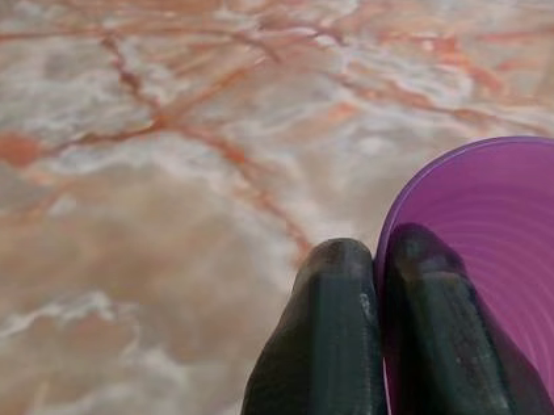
(1) What's the 3D distance the spot at (204, 277) to the spot at (117, 393)?
Solution: 3.2 inches
(2) distance the spot at (444, 88) and the spot at (496, 68)
Solution: 3.1 inches
(3) Compared with the spot at (117, 393), is the spot at (433, 331) closer to the camera? (yes/no)
Solution: yes
(4) Depth estimate for the spot at (204, 277), please.
Solution: 12.5 inches
(5) Along the viewing direction, how far away is the spot at (496, 68)?
Solution: 20.4 inches
